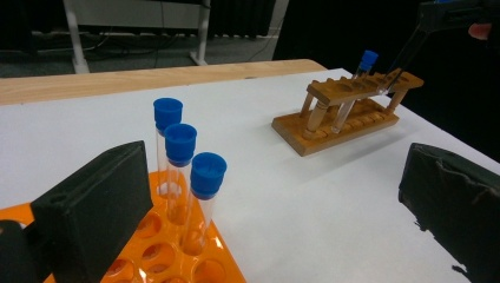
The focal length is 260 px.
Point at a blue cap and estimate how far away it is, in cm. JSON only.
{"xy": [209, 168], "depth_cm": 12.0}
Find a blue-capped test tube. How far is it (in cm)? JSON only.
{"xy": [370, 56], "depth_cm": 30.3}
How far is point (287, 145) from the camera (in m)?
0.338
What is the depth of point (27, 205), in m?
0.153
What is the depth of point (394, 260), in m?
0.240
